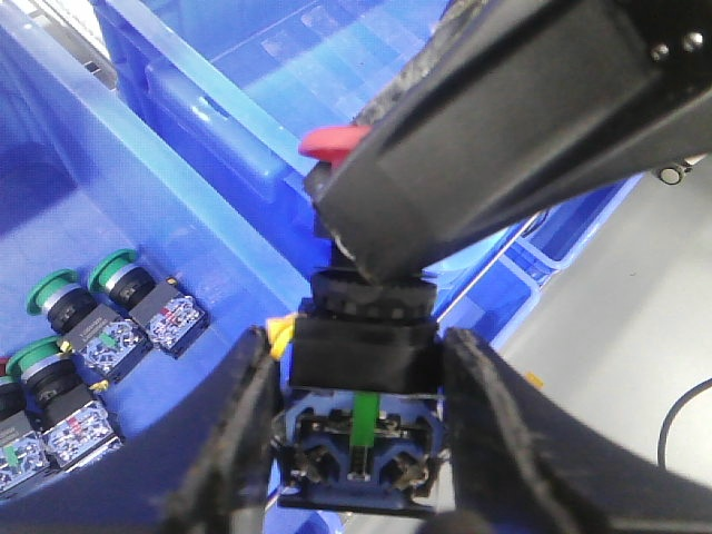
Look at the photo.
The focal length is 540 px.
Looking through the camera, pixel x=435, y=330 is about 11.8 centimeters away.
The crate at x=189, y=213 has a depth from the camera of 26.0 centimeters.
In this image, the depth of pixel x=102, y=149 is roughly 30.0 centimeters.
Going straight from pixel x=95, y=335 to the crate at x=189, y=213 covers 14.2 centimeters.
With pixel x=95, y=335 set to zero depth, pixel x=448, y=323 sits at 66.0 centimeters.
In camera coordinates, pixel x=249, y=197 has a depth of 32.0 centimeters.
